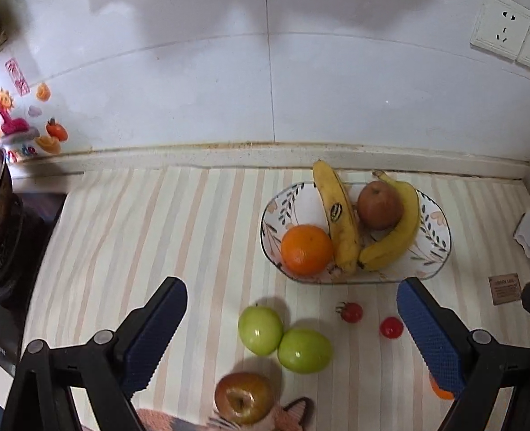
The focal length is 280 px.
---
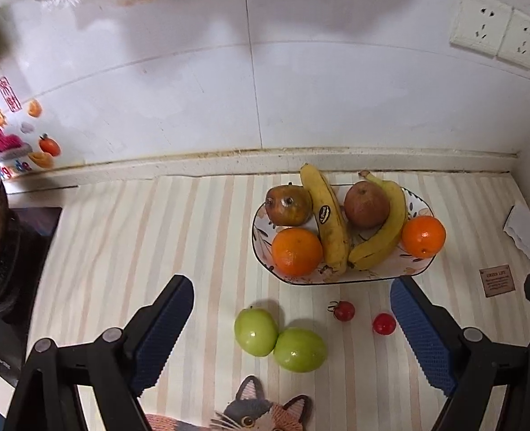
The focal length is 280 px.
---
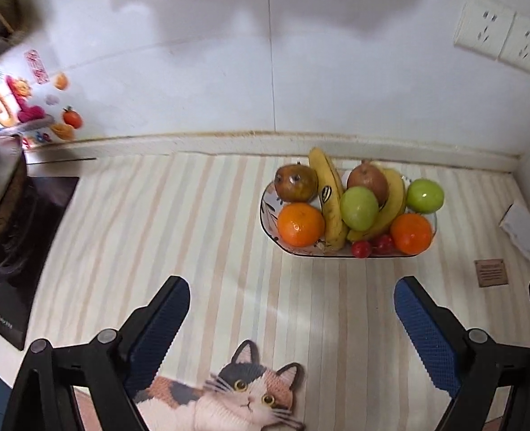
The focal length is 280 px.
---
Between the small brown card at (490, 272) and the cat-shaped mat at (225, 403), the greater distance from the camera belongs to the small brown card.
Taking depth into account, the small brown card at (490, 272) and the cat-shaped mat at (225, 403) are 45.2 cm apart.
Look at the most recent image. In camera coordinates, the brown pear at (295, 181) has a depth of 38.4 cm.
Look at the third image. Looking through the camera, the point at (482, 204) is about 41.0 cm away.
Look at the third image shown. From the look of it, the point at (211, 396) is 29.7 cm from the camera.
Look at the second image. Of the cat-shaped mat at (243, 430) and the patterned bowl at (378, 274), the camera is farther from the patterned bowl.
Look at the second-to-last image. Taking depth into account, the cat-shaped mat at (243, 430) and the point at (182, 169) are 42.2 cm apart.
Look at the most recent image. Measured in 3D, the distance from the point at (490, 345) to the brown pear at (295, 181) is 33.9 cm.
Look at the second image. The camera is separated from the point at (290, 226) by 37.3 cm.
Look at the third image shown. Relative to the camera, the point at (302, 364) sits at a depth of 31.5 cm.
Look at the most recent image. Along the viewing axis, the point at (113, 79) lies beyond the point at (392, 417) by 13.0 cm.
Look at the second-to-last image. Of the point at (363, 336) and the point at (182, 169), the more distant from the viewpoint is the point at (182, 169).
